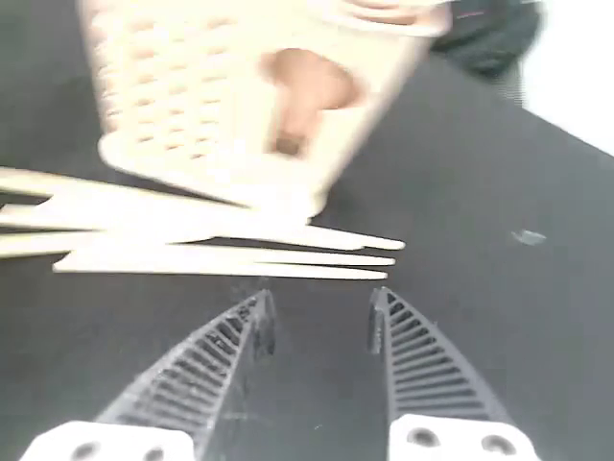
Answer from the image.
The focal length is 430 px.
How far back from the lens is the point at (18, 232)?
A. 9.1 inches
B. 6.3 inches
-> A.
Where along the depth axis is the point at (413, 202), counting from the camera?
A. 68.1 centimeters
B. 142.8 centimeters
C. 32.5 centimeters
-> C.
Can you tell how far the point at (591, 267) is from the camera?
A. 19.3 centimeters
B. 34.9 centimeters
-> B.
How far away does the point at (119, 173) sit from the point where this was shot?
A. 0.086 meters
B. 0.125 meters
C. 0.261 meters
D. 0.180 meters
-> C.
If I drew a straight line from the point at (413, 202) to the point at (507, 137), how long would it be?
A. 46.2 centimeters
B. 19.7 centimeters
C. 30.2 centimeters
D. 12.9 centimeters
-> D.
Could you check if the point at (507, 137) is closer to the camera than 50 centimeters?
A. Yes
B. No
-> A.
